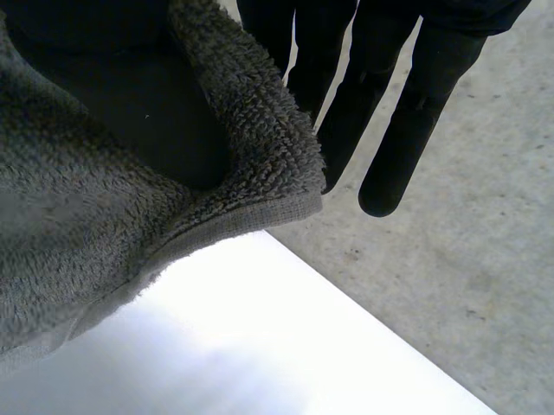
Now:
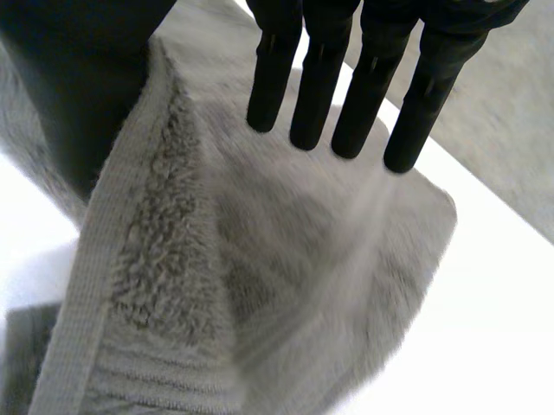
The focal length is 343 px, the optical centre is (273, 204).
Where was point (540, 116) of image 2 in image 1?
[431, 275]
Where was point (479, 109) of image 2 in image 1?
[382, 269]
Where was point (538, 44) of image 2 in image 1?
[414, 218]
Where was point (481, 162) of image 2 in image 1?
[394, 317]
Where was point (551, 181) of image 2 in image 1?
[455, 333]
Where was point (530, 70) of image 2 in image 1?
[413, 237]
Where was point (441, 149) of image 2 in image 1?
[357, 306]
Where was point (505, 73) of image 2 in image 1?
[395, 240]
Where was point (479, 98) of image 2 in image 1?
[380, 260]
